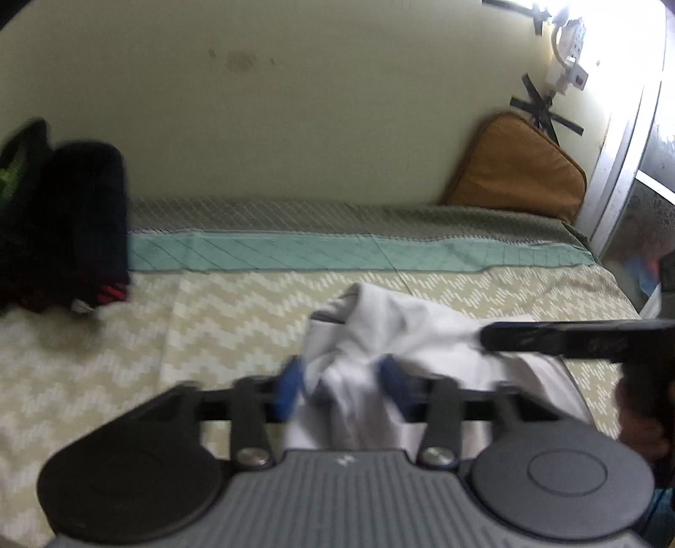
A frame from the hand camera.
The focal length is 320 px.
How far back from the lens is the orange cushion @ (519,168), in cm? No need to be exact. 46
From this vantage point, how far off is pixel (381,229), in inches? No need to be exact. 16
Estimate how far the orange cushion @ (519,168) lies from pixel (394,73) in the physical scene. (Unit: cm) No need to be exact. 27
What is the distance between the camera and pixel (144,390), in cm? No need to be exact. 17
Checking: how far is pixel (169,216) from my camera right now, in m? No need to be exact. 0.35
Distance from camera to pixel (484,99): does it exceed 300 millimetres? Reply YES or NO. YES
